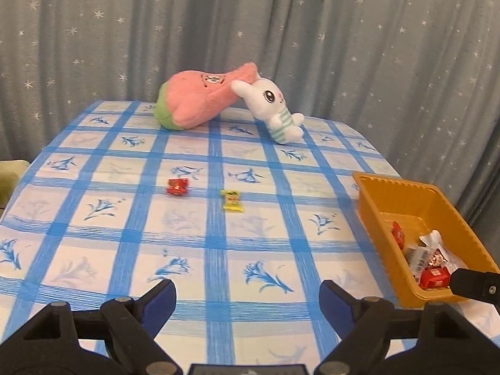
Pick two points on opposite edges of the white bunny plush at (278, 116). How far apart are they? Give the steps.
Physical span ≈ 16.0 cm
Endpoints: (251, 84), (299, 140)
Span in the image = √((299 − 251)² + (140 − 84)²) = 74 px
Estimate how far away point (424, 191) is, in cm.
51.0
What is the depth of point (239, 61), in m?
0.741
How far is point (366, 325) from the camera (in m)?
0.079
